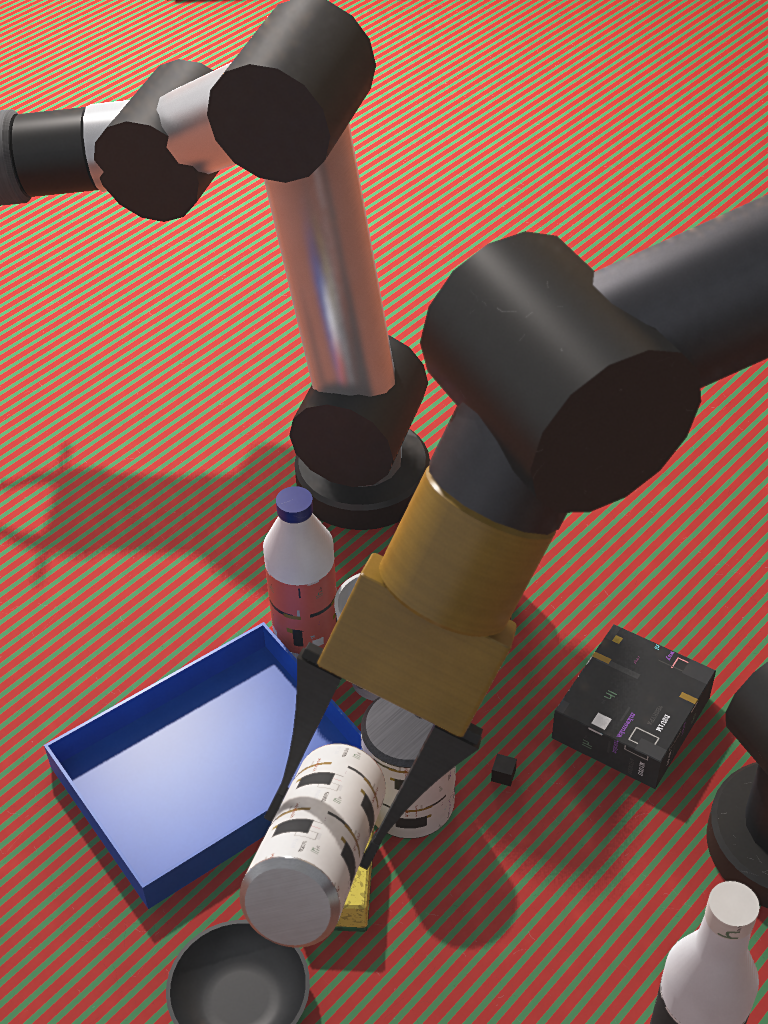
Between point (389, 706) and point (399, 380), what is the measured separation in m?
0.355

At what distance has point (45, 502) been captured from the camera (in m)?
1.448

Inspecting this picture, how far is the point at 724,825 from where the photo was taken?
113.9 centimetres

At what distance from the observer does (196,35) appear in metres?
2.093

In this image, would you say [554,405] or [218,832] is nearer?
[554,405]

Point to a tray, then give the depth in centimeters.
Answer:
(191, 762), 122.8 centimeters

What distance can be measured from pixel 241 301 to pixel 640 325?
3.470ft

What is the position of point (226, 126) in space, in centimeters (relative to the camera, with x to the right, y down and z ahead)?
(-12.3, -30.0, 113.4)

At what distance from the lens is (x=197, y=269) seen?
1708 mm

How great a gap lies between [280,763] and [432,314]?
62.0 centimetres

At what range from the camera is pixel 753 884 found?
1113 millimetres

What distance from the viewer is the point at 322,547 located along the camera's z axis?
121.4 centimetres

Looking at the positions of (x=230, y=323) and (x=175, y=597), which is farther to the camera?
(x=230, y=323)

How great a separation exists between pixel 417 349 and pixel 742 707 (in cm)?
67.0

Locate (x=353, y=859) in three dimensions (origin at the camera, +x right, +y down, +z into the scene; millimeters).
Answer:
(-16, 184, 771)

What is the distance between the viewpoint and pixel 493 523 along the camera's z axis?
2.267 ft

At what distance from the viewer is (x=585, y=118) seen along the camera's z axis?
191.9 centimetres

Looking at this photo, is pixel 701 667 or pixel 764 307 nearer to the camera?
pixel 764 307

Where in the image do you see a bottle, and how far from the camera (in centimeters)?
(300, 573), 121.3 centimeters
